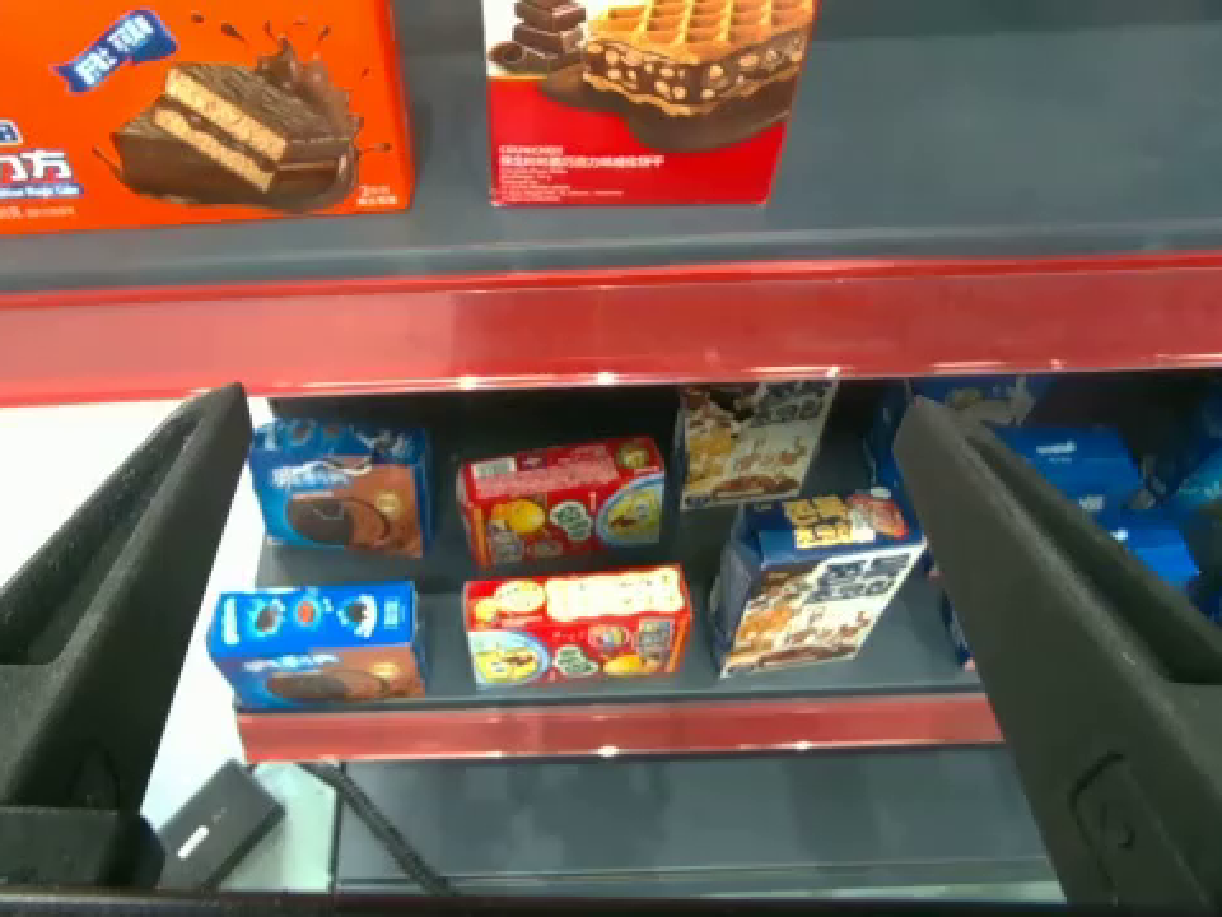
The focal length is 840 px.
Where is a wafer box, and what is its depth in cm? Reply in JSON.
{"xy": [640, 85], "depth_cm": 24.9}
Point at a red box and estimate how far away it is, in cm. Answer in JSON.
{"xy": [576, 625], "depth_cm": 54.5}
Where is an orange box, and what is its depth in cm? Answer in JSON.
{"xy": [95, 113], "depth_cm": 25.2}
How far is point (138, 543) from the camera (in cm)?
9.3
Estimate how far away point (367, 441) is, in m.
0.600
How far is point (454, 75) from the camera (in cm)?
33.8
